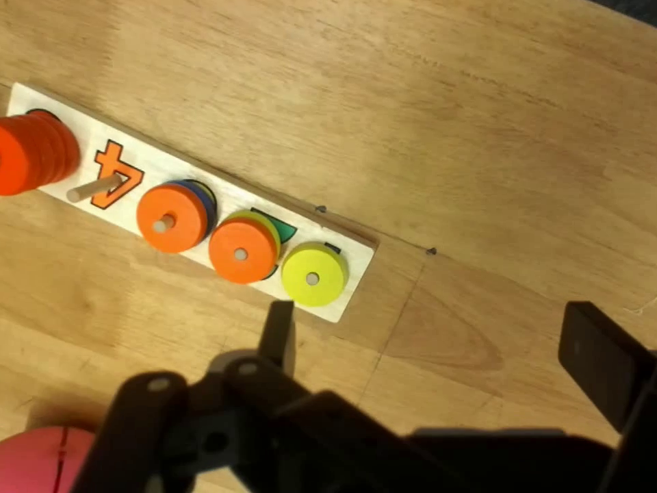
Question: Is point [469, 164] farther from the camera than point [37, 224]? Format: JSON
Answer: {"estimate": false}

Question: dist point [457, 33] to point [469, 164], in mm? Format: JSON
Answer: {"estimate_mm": 67}

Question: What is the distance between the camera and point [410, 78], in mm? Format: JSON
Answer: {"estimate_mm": 263}

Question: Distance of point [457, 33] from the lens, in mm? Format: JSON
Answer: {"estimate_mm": 254}

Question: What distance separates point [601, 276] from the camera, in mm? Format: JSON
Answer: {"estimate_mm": 284}

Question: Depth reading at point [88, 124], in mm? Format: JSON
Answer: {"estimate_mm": 281}

